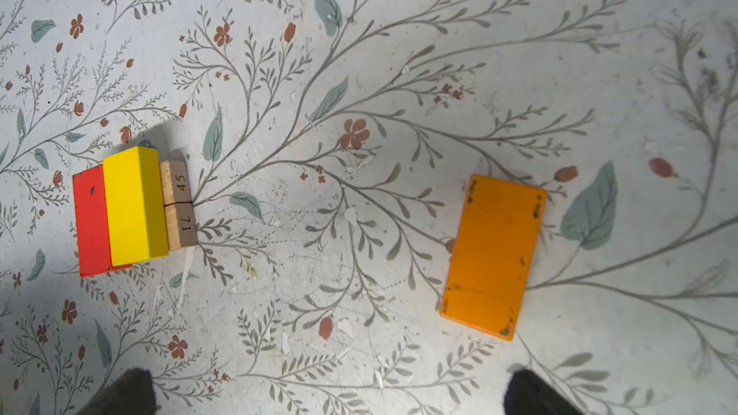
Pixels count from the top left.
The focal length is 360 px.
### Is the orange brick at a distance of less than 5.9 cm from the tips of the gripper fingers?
No

